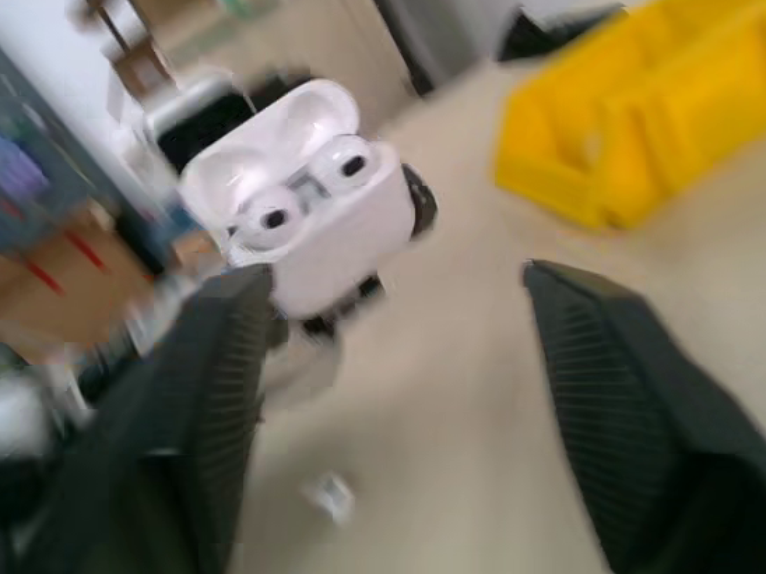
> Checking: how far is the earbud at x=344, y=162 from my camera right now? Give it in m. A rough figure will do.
0.17
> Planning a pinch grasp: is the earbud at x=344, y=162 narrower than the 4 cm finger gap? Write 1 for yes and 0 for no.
1
